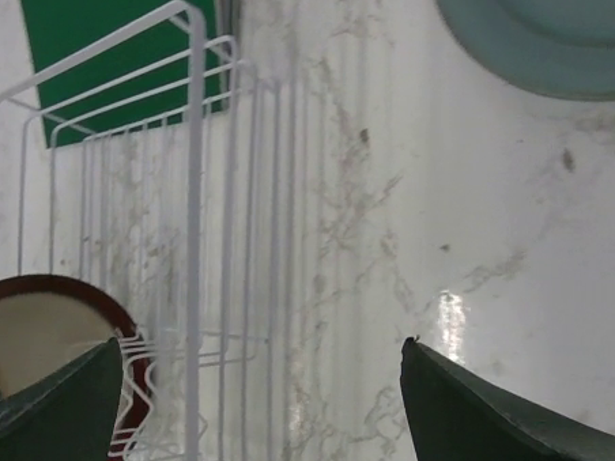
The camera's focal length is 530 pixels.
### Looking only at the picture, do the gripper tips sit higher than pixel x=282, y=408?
yes

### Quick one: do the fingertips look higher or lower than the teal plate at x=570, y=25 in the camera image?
lower

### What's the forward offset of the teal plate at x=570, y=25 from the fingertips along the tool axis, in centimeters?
19.4

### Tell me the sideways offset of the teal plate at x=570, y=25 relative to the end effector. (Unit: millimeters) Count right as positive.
159

